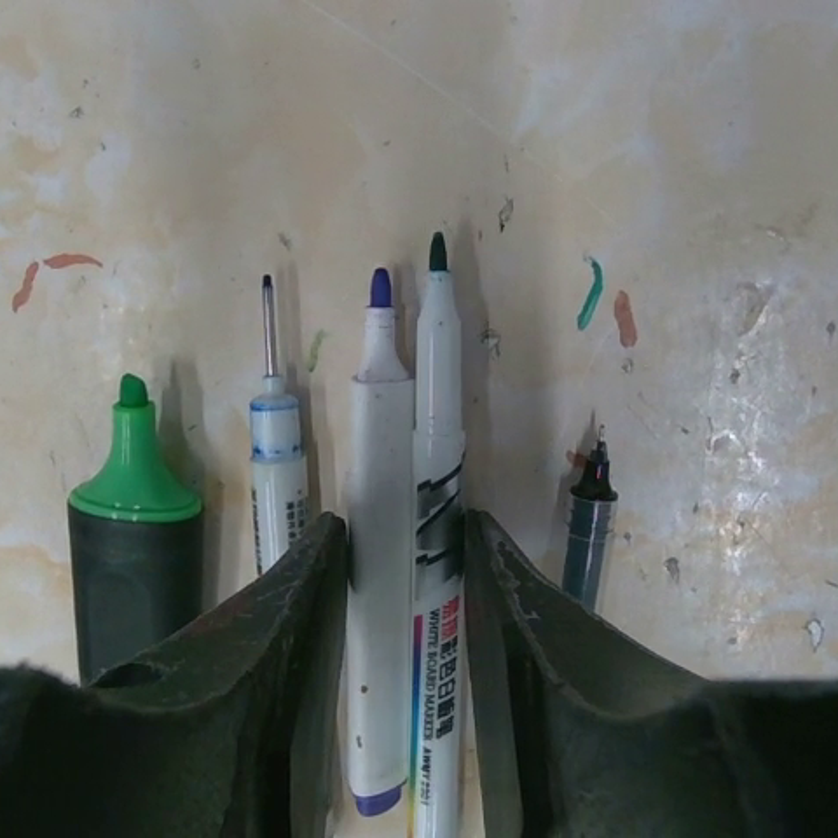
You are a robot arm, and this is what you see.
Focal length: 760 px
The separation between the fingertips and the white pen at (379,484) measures 0.4 inches.
